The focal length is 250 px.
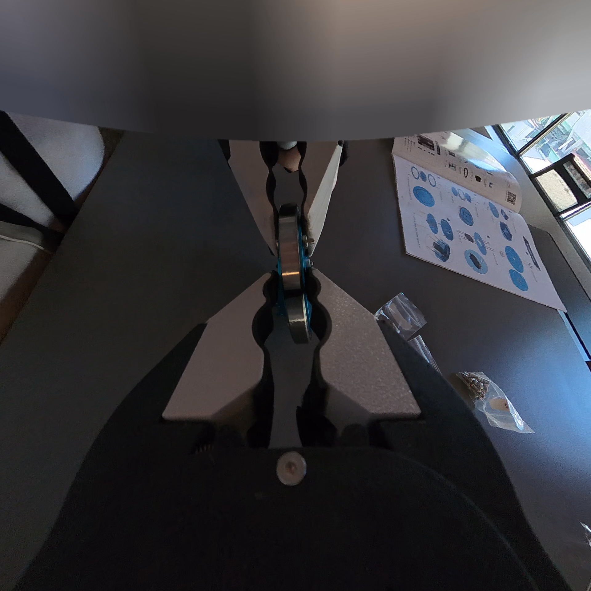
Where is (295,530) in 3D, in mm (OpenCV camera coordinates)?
(0, 40, 42)

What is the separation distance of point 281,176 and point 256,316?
0.775 ft

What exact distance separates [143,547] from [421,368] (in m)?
0.075

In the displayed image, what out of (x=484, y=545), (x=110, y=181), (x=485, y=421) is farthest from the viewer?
(x=485, y=421)

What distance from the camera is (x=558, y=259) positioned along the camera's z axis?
444 millimetres

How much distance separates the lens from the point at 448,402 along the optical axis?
67 mm

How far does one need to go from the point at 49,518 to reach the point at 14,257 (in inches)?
5.72

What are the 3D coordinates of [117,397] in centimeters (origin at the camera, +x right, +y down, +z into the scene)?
(-10.4, 6.0, 14.5)

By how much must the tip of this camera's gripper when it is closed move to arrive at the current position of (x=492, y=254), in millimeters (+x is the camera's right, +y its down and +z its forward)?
(294, -48, 216)

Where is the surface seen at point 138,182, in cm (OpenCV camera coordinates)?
(-13.6, -9.8, 21.6)

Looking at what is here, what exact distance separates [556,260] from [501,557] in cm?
59.2

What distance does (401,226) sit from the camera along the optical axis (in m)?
0.322

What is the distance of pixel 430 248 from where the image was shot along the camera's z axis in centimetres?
32.2

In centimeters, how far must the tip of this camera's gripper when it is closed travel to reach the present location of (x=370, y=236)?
17.4

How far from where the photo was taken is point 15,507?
0.376ft

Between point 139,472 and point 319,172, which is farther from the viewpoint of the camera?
point 319,172

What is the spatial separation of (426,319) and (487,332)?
0.090 m

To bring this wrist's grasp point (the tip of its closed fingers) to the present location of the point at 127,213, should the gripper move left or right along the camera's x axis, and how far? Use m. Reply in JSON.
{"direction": "left", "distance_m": 0.133}

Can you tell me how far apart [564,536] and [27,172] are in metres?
0.472

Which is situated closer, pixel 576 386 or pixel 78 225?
pixel 78 225

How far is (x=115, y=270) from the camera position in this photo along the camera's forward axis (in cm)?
17.7

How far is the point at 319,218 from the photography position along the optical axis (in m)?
0.148

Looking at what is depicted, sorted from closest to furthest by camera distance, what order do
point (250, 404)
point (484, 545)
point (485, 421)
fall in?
point (484, 545) < point (250, 404) < point (485, 421)

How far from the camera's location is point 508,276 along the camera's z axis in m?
0.357

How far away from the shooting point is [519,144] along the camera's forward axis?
3.388 metres

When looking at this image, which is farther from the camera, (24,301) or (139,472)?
(24,301)

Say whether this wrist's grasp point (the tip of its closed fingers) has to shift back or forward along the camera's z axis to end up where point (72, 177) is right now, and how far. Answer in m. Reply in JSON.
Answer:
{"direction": "forward", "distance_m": 0.029}
